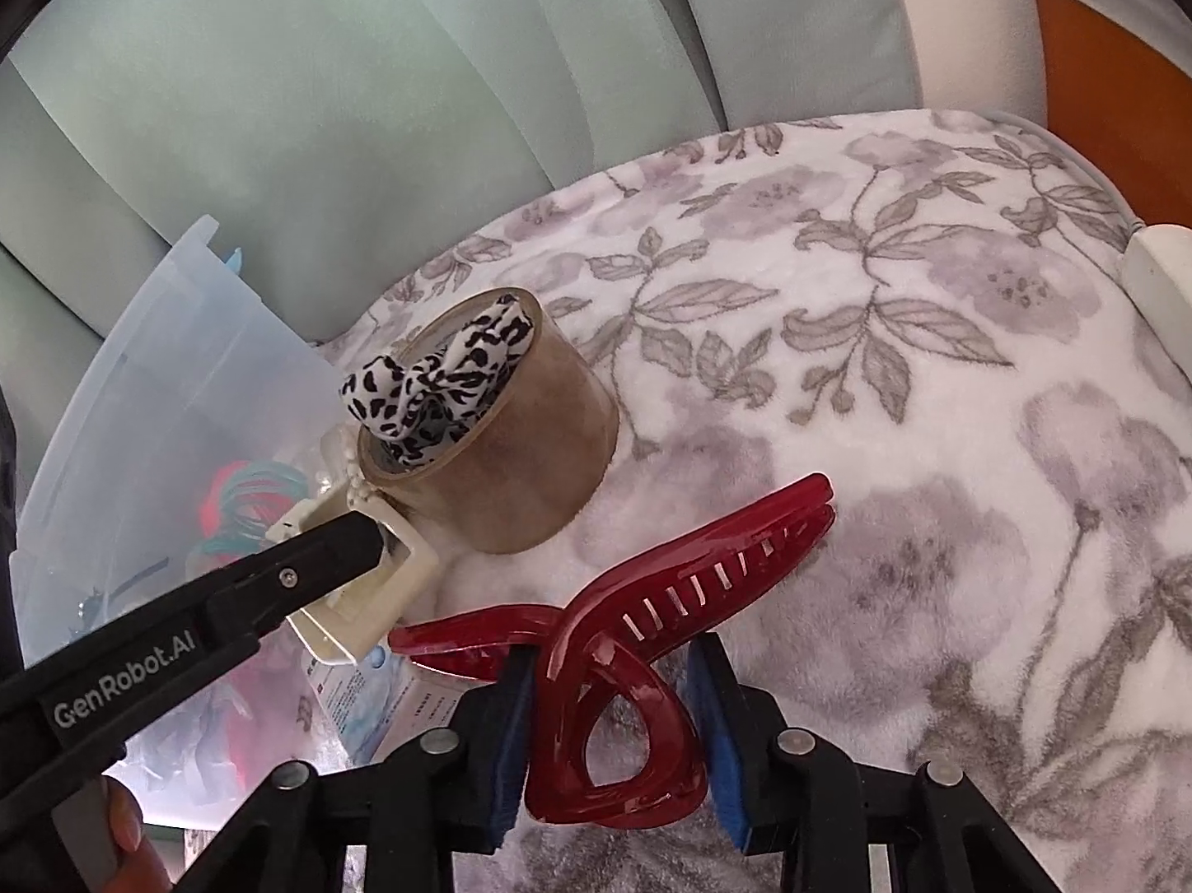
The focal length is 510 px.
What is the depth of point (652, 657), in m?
0.111
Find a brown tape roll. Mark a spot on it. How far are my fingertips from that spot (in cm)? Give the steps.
Where the fingertips would meet: at (614, 651), depth ~ 12.9 cm
Brown tape roll: at (535, 458), depth ~ 15.2 cm
Ahead = object depth - fingertip depth = 15.2 - 12.9 = 2.3 cm
Right of the fingertips ~ -2.4 cm
Down from the fingertips ~ -5.3 cm
Distance = sqrt(ahead**2 + right**2 + down**2) = sqrt(2.3**2 + (-2.4)**2 + (-5.3)**2) = 6.3 cm
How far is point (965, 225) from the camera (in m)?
0.144
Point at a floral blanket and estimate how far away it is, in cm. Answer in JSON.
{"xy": [891, 305], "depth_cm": 14.7}
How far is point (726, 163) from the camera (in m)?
0.231
